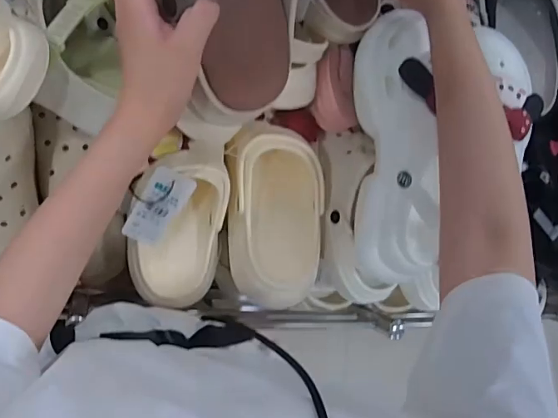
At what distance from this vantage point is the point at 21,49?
1.083 ft

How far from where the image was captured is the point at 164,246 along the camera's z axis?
0.521 meters

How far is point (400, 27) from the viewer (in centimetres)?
47.2

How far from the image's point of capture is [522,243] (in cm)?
32.4

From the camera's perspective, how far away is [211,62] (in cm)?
33.5

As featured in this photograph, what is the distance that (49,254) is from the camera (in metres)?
0.292

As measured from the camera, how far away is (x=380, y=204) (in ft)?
1.568

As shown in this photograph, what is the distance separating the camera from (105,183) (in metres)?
0.307

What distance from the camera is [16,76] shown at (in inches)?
12.96
